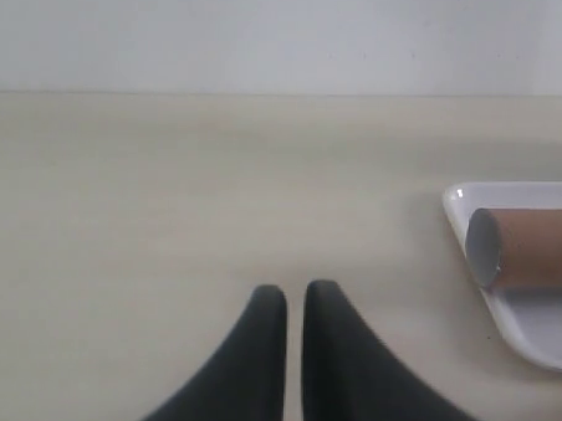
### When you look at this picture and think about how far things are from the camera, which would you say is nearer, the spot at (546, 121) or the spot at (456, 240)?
The spot at (456, 240).

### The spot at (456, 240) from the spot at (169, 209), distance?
About 22.4 centimetres.

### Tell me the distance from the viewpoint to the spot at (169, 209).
About 49.0 centimetres.

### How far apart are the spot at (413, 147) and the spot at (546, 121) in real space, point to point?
About 15.8 centimetres.

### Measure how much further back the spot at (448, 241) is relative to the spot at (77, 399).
About 11.7 centimetres.

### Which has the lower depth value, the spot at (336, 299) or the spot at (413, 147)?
The spot at (336, 299).

